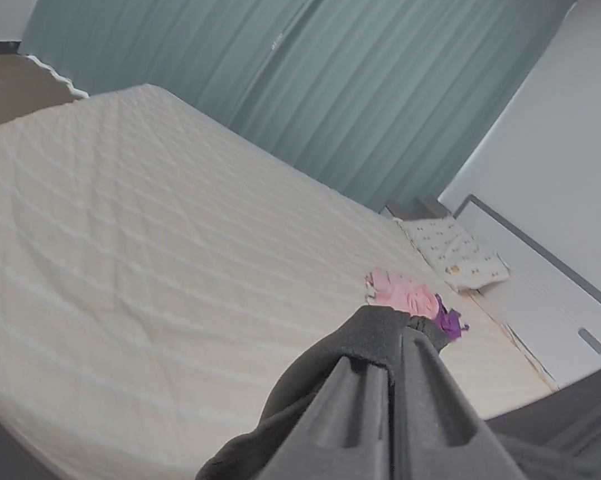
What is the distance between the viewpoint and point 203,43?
1517 mm

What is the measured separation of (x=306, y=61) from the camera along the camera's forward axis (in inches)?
62.39

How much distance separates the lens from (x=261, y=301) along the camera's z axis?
658 millimetres

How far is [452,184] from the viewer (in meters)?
2.027

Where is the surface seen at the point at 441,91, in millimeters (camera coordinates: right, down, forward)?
(948, -1032, 1675)

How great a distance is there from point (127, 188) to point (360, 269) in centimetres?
76.0

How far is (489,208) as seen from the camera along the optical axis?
158.9 cm

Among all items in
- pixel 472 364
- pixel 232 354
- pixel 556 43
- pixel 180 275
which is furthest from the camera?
pixel 556 43

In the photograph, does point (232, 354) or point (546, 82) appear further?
point (546, 82)

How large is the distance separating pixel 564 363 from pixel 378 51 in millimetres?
2017

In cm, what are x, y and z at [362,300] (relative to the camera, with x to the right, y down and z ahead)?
(18.1, 18.7, 87.0)

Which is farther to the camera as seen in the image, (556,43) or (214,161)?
(556,43)

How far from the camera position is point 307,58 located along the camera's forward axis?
157.6cm

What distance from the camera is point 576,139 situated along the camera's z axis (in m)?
1.087

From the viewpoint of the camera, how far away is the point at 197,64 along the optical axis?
1.585 meters

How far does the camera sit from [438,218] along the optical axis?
5.929ft

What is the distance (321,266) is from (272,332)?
358 millimetres

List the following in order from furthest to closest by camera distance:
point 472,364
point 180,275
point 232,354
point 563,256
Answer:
point 563,256
point 472,364
point 180,275
point 232,354

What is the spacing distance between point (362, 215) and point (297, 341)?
1088 mm

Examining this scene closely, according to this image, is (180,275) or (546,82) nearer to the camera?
(180,275)

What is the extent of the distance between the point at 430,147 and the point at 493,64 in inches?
32.59

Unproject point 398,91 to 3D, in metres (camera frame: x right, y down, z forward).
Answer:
(0.613, -0.988, 1.681)

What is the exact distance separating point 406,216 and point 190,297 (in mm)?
1785
